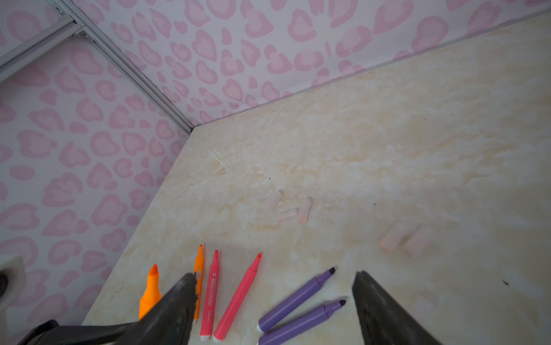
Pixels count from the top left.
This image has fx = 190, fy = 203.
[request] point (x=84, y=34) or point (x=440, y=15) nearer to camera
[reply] point (x=440, y=15)
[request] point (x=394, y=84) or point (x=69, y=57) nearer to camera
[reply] point (x=394, y=84)
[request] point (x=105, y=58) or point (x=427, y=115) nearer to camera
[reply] point (x=427, y=115)
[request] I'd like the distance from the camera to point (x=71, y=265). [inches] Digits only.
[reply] 19.9
